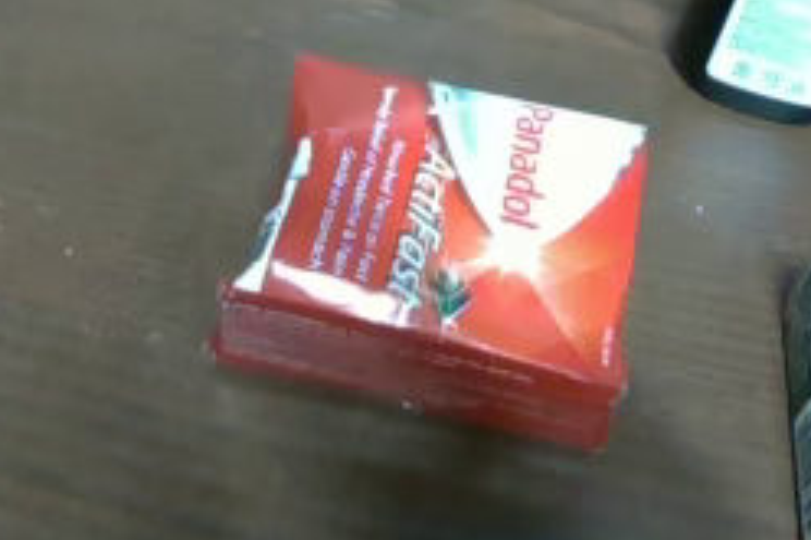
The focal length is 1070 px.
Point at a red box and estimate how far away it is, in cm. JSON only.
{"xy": [433, 289], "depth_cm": 21.7}
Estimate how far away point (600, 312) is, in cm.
21.9
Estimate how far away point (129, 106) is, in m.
0.281
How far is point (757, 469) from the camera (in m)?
0.231
